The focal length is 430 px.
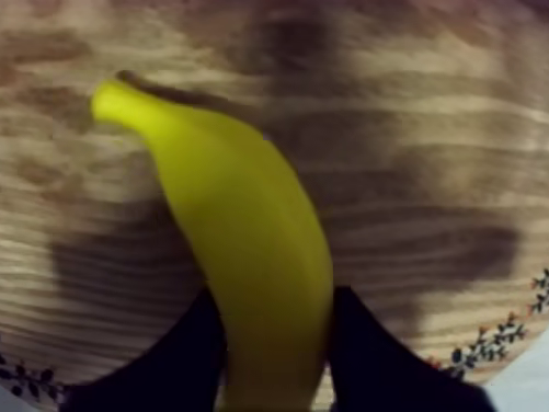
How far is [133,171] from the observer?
12.1cm

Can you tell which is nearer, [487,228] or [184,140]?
[184,140]

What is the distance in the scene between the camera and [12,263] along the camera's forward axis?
0.416 feet

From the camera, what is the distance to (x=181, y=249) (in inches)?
5.14

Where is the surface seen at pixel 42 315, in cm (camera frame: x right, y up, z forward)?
(-8.4, -3.9, 13.3)

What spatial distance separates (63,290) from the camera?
132mm

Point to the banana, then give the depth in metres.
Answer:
(229, 208), 0.096 metres

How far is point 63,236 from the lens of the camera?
4.96 inches

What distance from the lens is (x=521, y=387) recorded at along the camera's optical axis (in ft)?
0.572

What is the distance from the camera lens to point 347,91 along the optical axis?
0.378 feet

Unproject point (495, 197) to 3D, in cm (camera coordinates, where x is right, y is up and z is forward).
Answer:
(7.3, 0.3, 12.7)

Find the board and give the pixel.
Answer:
(439, 132)

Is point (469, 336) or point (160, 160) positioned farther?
point (469, 336)

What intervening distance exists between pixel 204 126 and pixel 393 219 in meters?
0.066

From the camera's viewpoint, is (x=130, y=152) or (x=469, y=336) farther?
(x=469, y=336)

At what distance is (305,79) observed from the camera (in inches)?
4.48

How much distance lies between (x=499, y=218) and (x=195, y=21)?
0.113 meters

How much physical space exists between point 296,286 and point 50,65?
9.3cm
